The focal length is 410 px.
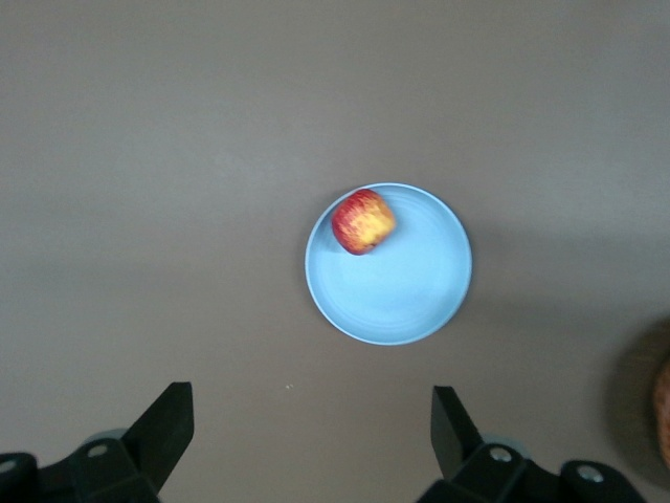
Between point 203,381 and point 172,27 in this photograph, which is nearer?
point 172,27

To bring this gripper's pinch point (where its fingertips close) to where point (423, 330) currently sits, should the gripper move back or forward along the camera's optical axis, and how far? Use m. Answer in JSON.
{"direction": "forward", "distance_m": 0.347}

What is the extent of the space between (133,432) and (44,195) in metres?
0.57

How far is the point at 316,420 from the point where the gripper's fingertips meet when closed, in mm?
426

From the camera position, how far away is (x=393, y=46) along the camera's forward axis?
0.49m

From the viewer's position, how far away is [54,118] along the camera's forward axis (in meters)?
0.54

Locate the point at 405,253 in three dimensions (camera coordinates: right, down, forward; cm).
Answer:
(8.5, -0.4, 51.1)

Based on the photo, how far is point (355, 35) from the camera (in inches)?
19.24

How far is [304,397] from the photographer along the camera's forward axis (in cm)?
55.4

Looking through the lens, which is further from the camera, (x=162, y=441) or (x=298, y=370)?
(x=298, y=370)

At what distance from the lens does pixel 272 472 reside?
573 millimetres

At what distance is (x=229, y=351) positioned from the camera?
1.822 ft

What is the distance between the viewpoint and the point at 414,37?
19.03 inches

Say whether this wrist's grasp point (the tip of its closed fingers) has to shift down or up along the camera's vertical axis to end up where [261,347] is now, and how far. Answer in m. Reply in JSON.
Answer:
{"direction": "down", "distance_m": 0.062}

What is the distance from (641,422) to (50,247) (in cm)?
82.3

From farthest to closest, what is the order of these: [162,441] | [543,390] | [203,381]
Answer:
[203,381] → [543,390] → [162,441]

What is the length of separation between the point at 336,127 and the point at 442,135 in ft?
0.43

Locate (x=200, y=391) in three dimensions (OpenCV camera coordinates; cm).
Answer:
(-19.3, 19.0, 56.7)

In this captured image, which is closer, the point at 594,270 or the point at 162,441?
the point at 162,441

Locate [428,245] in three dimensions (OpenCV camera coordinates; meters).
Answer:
(0.113, -0.013, 0.506)

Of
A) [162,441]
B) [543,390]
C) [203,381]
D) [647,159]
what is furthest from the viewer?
[203,381]

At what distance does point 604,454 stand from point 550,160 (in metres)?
0.39

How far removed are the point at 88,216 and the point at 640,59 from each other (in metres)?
0.71

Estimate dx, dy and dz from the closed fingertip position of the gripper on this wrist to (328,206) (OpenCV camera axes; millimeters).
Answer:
(-3, -125, 354)

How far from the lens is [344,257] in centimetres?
51.8

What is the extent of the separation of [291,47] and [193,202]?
0.23 meters

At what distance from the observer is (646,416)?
0.52 m
